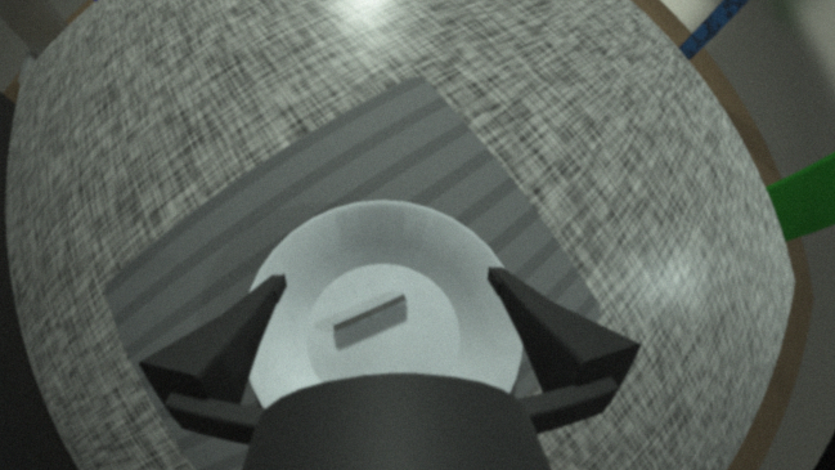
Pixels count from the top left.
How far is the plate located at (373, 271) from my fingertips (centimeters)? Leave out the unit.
9.1

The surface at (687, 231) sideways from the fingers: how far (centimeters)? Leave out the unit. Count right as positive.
35.1

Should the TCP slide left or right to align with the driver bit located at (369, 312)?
left

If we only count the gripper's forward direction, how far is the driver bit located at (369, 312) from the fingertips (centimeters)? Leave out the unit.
6.0

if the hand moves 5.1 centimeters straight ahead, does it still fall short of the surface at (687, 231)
yes

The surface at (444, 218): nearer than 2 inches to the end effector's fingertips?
no

